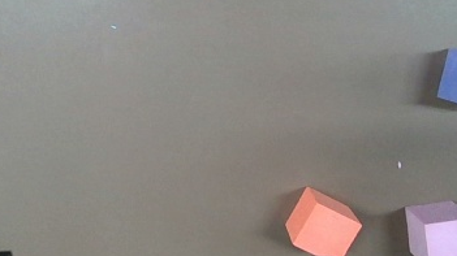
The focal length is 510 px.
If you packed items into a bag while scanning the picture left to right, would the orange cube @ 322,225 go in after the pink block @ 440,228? No.
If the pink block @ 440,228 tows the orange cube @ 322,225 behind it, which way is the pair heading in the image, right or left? Right.
